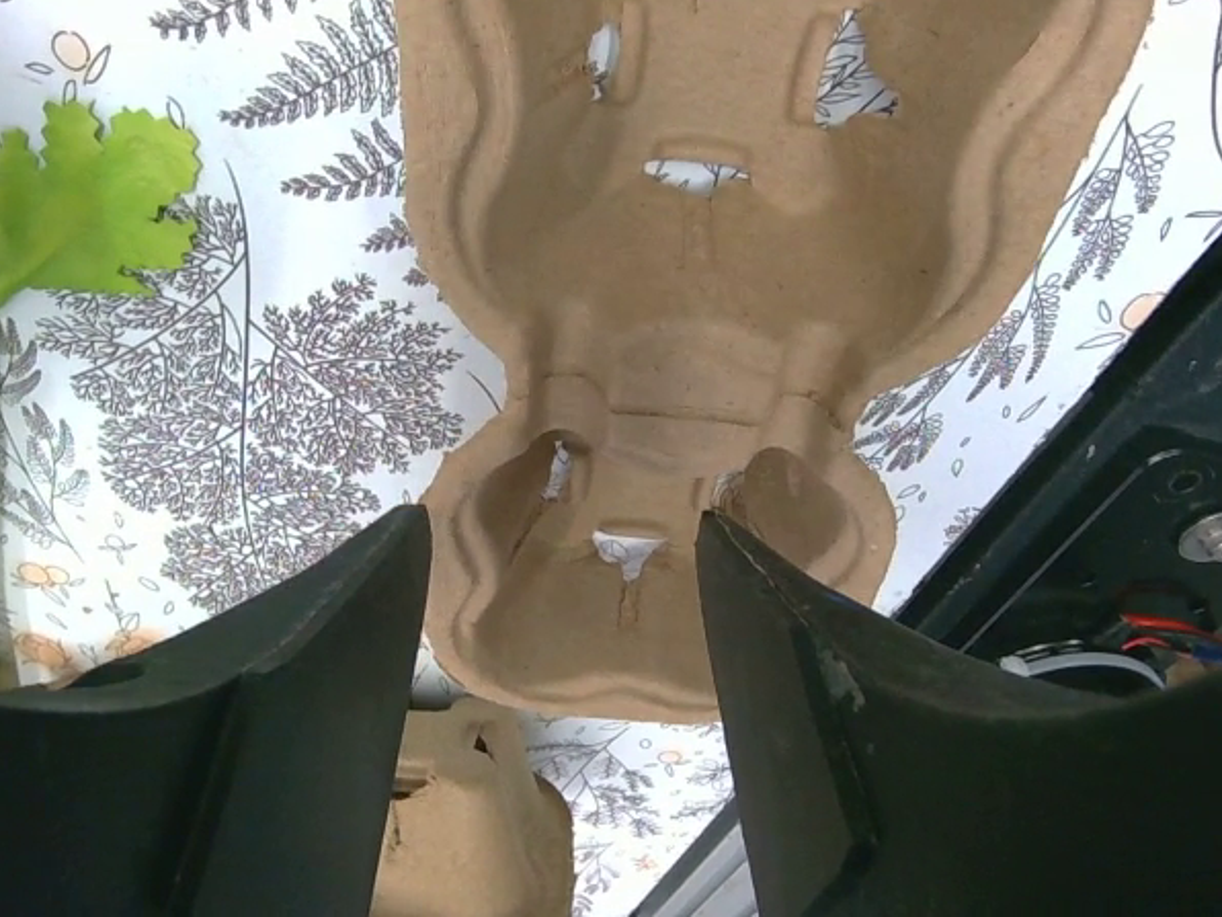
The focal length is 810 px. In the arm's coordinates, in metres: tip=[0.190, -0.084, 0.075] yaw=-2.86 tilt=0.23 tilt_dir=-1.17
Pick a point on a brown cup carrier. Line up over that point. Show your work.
Brown cup carrier: at (694, 343)
Going straight down, the gripper lands at: (568, 442)
Error right in the picture ≈ 0.023 m
Error up in the picture ≈ 0.029 m
Picture right, in the arm's axes = (cos(yaw), sin(yaw)) = (cos(-2.86), sin(-2.86)) = (-0.961, -0.278)
Picture up, in the arm's axes = (-sin(yaw), cos(yaw)) = (0.278, -0.961)
Move = error right × picture right + error up × picture up = 0.023 × (-0.961, -0.278) + 0.029 × (0.278, -0.961) = (-0.014, -0.034) m
Goal = tip + move = (0.190, -0.084) + (-0.014, -0.034) = (0.176, -0.118) m
Distance to move = √((-0.014)² + (-0.034)²) = 0.037 m
Already lined up (within 0.02 m)? 0.037 ≥ 0.02, so no
